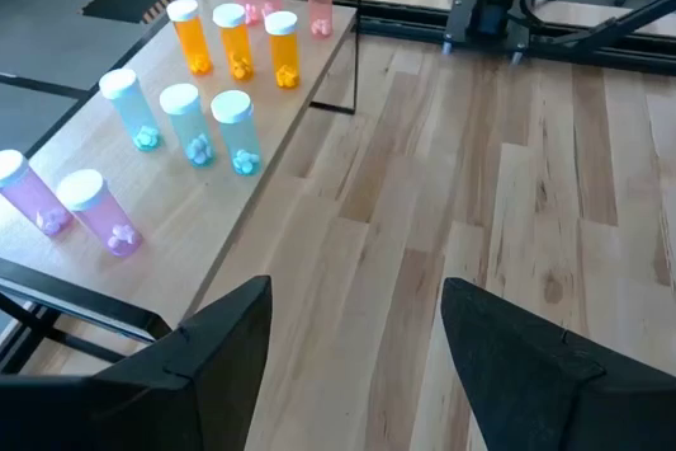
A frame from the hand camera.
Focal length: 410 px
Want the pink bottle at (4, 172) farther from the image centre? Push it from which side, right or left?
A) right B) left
A
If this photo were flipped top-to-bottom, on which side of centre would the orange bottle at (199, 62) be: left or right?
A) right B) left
B
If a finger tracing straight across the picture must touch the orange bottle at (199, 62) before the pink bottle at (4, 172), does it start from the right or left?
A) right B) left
A
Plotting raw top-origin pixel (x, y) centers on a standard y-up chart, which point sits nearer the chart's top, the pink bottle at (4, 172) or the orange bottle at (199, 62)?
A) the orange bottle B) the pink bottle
B
